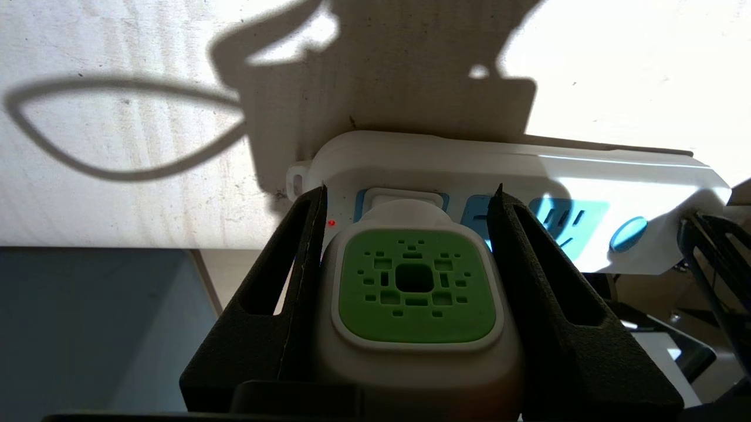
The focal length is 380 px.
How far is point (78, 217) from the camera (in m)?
0.192
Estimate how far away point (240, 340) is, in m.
0.066
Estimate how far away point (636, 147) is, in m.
0.174
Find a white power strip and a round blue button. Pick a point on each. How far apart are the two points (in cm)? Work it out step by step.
White power strip: at (608, 198), depth: about 14.7 cm
Round blue button: at (629, 233), depth: about 16.0 cm
Offset in the image plane: about 2.2 cm
Depth offset = 16.0 - 14.7 = 1.3 cm
Total distance = sqrt(offset in the image plane^2 + depth offset^2) = sqrt(2.2^2 + 1.3^2) = 2.6 cm
